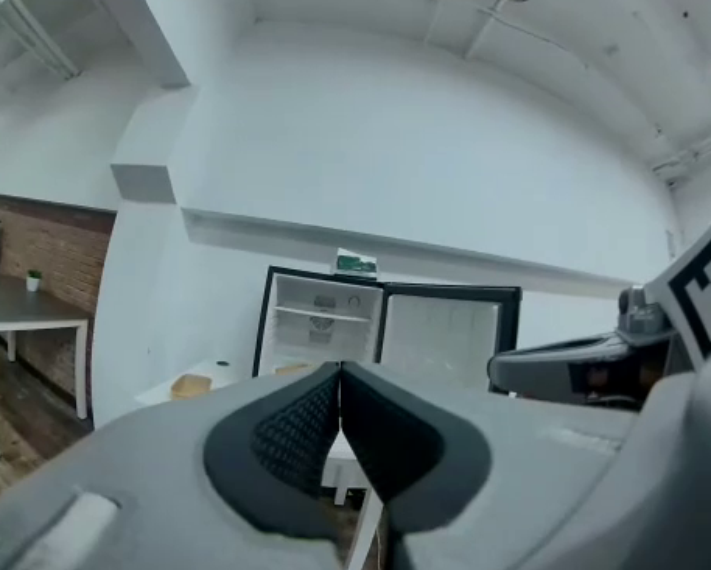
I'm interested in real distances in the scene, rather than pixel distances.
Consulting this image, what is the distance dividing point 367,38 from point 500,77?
3.641 feet

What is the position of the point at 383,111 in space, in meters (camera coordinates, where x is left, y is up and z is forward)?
(-0.171, 0.988, 1.119)

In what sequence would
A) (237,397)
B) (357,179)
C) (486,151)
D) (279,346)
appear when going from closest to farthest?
(237,397), (279,346), (357,179), (486,151)

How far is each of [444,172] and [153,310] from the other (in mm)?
1661

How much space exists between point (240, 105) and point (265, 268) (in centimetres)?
97.0

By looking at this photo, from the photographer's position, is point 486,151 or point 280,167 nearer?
point 280,167

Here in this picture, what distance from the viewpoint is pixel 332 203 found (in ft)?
3.486

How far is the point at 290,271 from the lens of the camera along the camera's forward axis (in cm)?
77.9

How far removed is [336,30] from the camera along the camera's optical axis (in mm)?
1109

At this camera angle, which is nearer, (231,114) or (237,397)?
(237,397)

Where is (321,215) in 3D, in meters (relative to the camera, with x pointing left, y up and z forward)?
(0.161, 0.323, 1.055)

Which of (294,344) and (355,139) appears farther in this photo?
(355,139)

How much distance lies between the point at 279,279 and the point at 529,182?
158.8 centimetres

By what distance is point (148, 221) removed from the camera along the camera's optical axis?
929 millimetres

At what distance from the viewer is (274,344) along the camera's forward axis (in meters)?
0.912

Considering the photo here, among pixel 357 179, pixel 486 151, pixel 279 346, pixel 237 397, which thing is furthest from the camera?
pixel 486 151

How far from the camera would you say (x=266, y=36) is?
1.046 meters

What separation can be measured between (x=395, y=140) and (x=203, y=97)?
109.9cm

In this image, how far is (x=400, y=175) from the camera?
1.110m

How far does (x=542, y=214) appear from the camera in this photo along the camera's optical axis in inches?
48.39

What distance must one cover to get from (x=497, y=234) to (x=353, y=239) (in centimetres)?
79.3

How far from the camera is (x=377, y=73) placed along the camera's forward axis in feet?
3.700

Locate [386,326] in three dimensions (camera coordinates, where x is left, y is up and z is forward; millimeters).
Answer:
(-97, -130, 735)
